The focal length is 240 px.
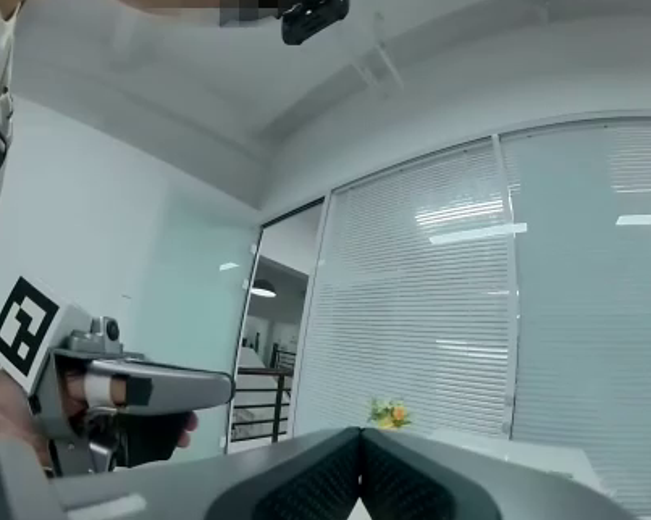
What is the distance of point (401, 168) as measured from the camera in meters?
1.428

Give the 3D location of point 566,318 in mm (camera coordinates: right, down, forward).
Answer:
(787, 157, 558)

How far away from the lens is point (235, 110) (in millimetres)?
2540

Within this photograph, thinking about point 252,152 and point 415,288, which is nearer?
point 415,288

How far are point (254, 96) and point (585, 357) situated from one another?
3162mm

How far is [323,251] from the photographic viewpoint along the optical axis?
5.382ft

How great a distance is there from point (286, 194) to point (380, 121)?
1.026 meters

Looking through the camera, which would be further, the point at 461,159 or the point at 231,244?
the point at 231,244

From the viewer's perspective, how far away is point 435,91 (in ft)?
4.891

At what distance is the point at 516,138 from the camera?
3.129 ft

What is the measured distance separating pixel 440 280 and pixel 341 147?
1.452 metres

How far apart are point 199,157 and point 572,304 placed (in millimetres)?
2932

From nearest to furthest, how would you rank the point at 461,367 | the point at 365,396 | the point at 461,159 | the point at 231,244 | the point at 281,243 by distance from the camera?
the point at 461,367, the point at 365,396, the point at 461,159, the point at 231,244, the point at 281,243

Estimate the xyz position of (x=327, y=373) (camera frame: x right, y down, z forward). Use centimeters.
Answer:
(-0.2, 60.1, 120.1)

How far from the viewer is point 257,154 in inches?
108.82

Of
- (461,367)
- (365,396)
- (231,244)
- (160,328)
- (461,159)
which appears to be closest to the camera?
(461,367)

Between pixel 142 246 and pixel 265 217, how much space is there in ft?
3.667

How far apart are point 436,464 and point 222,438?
2437mm

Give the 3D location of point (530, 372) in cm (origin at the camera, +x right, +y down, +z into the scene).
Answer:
(67.2, 34.4, 57.2)

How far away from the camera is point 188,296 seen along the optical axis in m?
1.949

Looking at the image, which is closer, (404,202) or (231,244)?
(404,202)

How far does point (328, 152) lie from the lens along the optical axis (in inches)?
81.90

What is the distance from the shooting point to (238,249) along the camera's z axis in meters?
2.346
